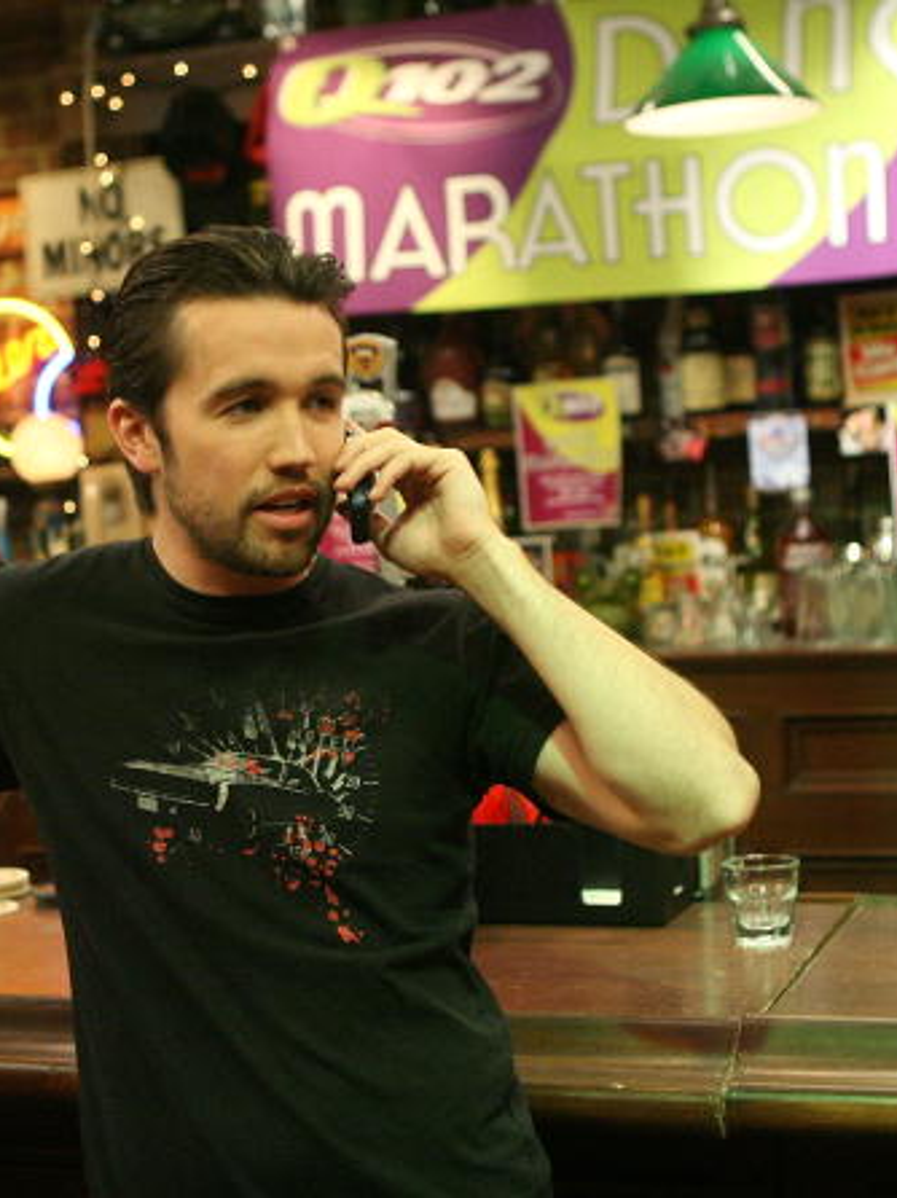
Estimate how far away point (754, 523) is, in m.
4.918
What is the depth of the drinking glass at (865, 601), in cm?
445.7
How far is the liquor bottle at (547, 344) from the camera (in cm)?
501.6
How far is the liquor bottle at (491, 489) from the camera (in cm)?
480.3
